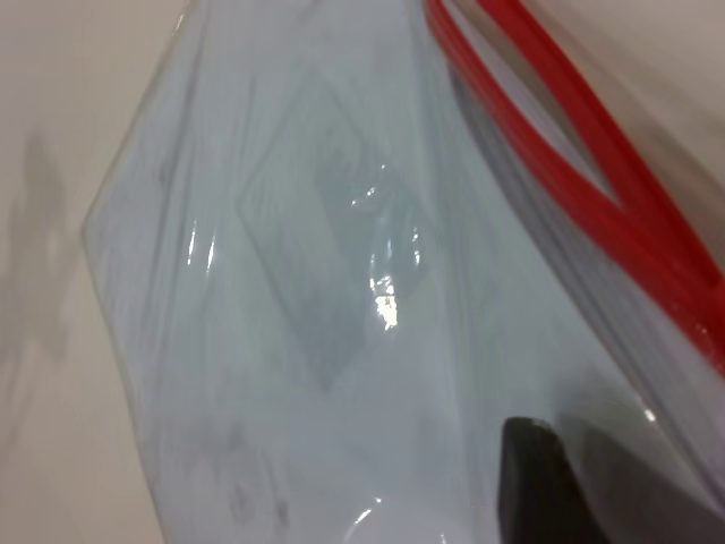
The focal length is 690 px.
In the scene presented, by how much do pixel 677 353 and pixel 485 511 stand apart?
0.07 m

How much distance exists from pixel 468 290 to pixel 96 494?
261 mm

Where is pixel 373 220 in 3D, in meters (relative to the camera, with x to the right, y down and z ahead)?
(0.005, -0.018, 0.219)

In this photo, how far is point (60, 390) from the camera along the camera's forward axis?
1.348ft

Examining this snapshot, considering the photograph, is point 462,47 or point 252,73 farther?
point 252,73

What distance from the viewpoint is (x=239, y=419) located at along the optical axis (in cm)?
26.5

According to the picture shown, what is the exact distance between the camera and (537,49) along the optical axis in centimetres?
17.6

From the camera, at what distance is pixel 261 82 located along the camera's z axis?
27.4 centimetres

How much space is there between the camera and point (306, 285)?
0.783 ft

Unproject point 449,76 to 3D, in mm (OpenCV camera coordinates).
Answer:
(27, -58, 200)

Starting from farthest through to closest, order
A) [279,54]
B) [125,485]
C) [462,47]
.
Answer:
[125,485], [279,54], [462,47]

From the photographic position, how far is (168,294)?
0.32 meters

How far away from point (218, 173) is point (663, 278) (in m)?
0.20

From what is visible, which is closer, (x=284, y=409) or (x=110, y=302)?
(x=284, y=409)

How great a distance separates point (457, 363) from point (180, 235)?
0.17 m

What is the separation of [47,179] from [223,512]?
290 mm

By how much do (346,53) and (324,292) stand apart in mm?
82

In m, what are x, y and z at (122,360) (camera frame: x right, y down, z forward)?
(-0.117, 0.042, 0.347)

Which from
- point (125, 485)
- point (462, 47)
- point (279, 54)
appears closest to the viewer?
point (462, 47)

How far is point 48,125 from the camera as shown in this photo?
466mm

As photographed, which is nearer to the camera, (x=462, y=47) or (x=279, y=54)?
(x=462, y=47)

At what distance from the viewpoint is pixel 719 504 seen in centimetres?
12.3

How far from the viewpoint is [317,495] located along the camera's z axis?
0.23m
